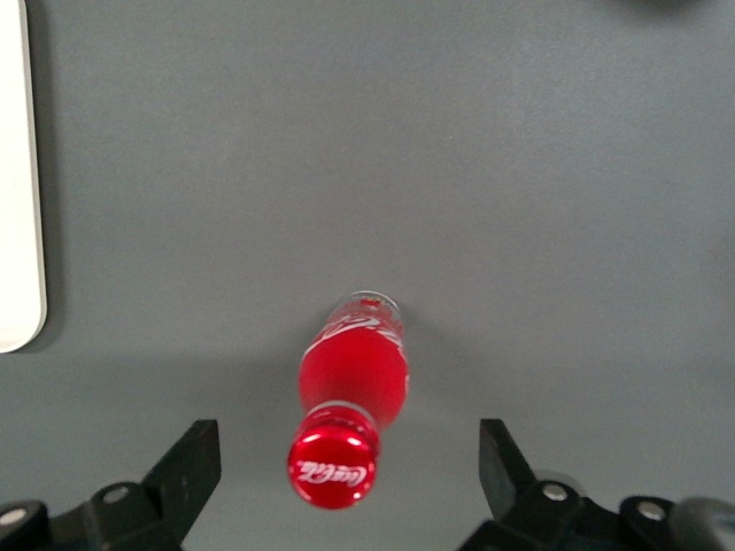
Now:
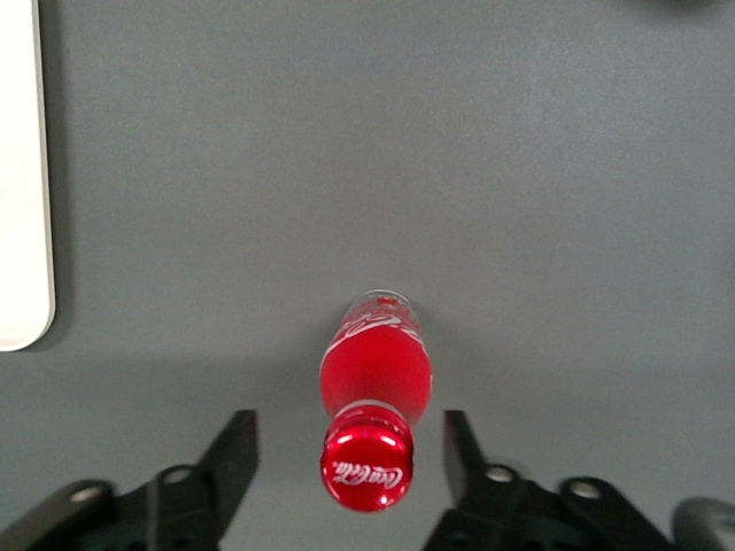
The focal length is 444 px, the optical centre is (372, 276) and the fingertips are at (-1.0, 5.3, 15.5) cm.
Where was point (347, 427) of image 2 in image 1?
[313, 427]
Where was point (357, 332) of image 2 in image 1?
[334, 334]
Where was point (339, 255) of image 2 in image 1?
[325, 257]
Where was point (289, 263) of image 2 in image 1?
[276, 265]
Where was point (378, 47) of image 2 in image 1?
[361, 51]
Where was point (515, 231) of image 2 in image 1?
[498, 232]
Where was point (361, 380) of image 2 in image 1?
[334, 381]
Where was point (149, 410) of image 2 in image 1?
[140, 410]
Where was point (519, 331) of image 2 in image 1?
[503, 331]
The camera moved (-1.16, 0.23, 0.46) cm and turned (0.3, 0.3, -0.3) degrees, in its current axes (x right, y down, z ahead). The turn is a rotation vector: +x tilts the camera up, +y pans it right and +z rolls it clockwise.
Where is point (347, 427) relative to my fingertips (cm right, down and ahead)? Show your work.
In image 1: (313, 427)
Lens distortion: small
Corrected for the turn = (313, 427) rotated by (-0.3, -0.3, 0.3) degrees = (310, 429)
Shift in x = 310 - 347 = -37 px
Pixels from centre = 310 - 372 = -62 px
Depth = (focal length × move right - pixels from centre × move ahead) / shift = (444 × (-1.16) - (-62) × 0.46) / (-37) = (-515.04 - (-28.52)) / (-37) = -486.52 / (-37) = 13.1 cm
Right of the camera = (x - centre x) × depth / focal length = (347 - 372) × 13.1 / 444 = -0.7 cm
Down from the camera = (y - centre y) × depth / focal length = (427 - 276) × 13.1 / 444 = 4.5 cm
Offset = (right, down, depth) - fingertips = (-0.7, 4.5, 13.1) - (-1.0, 5.3, 15.5) = (0.3, -0.8, -2.4) cm
Would closing now pinch that exact spot? maybe
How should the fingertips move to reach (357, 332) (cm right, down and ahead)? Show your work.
In image 1: (334, 334)
Lens distortion: small
Corrected for the turn = (334, 334) rotated by (-0.3, -0.3, 0.3) degrees = (331, 336)
Shift in x = 331 - 357 = -26 px
Pixels from centre = 331 - 372 = -41 px
Depth = (focal length × move right - pixels from centre × move ahead) / shift = (444 × (-1.16) - (-41) × 0.46) / (-26) = (-515.04 - (-18.86)) / (-26) = -496.18 / (-26) = 19.1 cm
Right of the camera = (x - centre x) × depth / focal length = (357 - 372) × 19.1 / 444 = -0.6 cm
Down from the camera = (y - centre y) × depth / focal length = (332 - 276) × 19.1 / 444 = 2.4 cm
Offset = (right, down, depth) - fingertips = (-0.6, 2.4, 19.1) - (-1.0, 5.3, 15.5) = (0.4, -2.9, 3.6) cm
Would closing now pinch that exact spot? no
